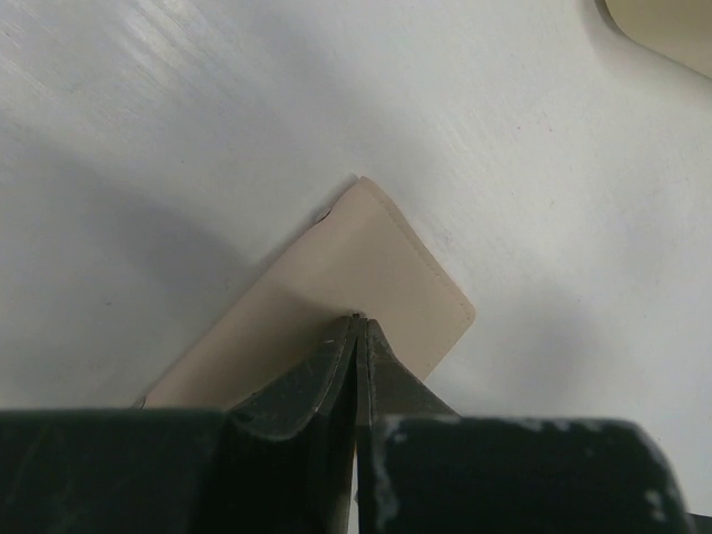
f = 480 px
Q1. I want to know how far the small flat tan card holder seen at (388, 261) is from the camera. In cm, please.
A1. approx. 15.6 cm

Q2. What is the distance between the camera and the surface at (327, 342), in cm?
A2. approx. 11.9 cm

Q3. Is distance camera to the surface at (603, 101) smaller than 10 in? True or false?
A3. true

